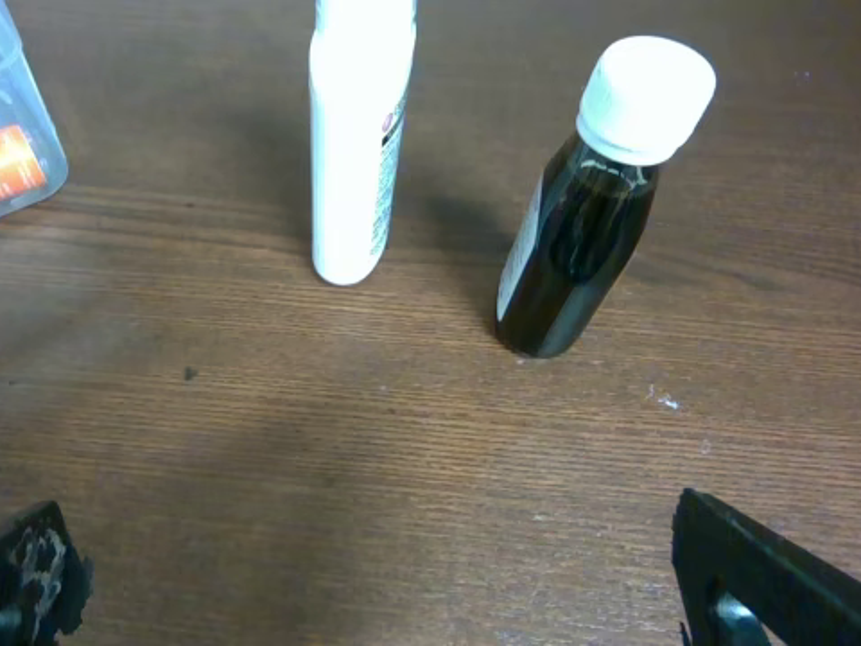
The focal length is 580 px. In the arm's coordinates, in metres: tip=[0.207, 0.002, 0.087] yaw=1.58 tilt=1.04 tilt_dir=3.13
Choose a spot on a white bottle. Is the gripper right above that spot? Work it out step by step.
White bottle: pixel (359, 189)
Going straight down, the gripper lands at: (335, 623)
Error right in the image ~ 0.004 m
Error up in the image ~ 0.128 m
Image right, in the arm's axes = (cos(yaw), sin(yaw)) = (cos(1.58), sin(1.58)) = (-0.009, 1.000)
Image up, in the arm's axes = (-sin(yaw), cos(yaw)) = (-1.000, -0.009)
Move = error right * image right + error up * image up = 0.004 * (-0.009, 1.000) + 0.128 * (-1.000, -0.009) = (-0.128, 0.003) m
Target = tip + move = (0.207, 0.002) + (-0.128, 0.003) = (0.079, 0.005) m
Distance to move = sqrt((-0.128)**2 + 0.003**2) = 0.128 m
Lined up (within 0.02 m)? 0.128 >= 0.02, so no
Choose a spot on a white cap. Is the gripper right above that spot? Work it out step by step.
White cap: pixel (650, 88)
Going straight down, the gripper lands at: (335, 623)
Error right in the image ~ 0.076 m
Error up in the image ~ 0.109 m
Image right, in the arm's axes = (cos(yaw), sin(yaw)) = (cos(1.58), sin(1.58)) = (-0.009, 1.000)
Image up, in the arm's axes = (-sin(yaw), cos(yaw)) = (-1.000, -0.009)
Move = error right * image right + error up * image up = 0.076 * (-0.009, 1.000) + 0.109 * (-1.000, -0.009) = (-0.110, 0.075) m
Target = tip + move = (0.207, 0.002) + (-0.110, 0.075) = (0.097, 0.077) m
Distance to move = sqrt((-0.110)**2 + 0.075**2) = 0.133 m
Lined up (within 0.02 m)? 0.133 >= 0.02, so no
